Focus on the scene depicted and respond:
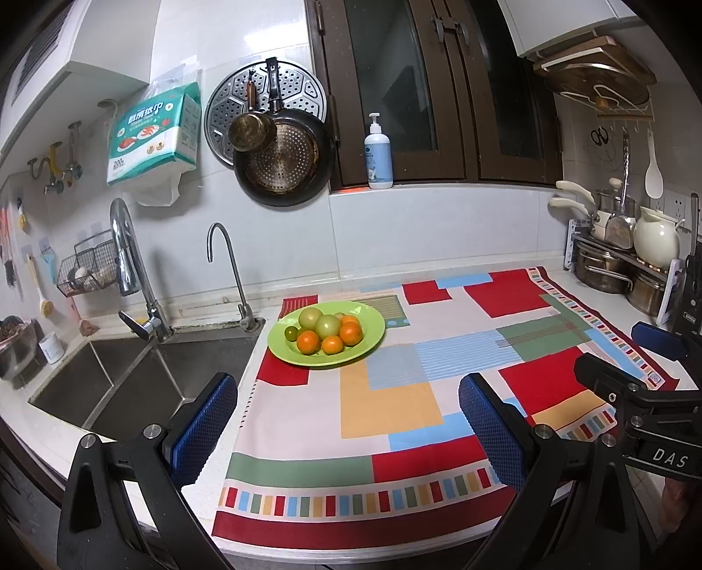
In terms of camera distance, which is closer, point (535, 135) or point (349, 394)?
point (349, 394)

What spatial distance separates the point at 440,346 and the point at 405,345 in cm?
6.1

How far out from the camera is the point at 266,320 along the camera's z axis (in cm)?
61.5

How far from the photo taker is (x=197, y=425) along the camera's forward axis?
0.239ft

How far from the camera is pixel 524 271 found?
0.63 m

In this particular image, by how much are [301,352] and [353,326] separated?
0.334ft

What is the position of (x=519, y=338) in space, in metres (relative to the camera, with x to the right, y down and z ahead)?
(0.313, 0.073, 0.415)

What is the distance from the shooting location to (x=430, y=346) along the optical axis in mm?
444

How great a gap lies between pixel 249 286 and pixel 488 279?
0.62m

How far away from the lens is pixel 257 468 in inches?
10.06

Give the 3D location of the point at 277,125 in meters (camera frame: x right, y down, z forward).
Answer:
(-0.146, -0.360, 0.465)

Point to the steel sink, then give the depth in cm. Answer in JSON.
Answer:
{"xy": [131, 386], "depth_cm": 45.6}

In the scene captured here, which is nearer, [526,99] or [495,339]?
[495,339]

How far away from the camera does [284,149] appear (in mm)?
491

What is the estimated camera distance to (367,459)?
264 mm

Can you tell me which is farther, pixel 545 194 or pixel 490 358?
pixel 545 194

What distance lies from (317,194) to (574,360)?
0.62 meters

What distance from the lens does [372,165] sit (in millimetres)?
570
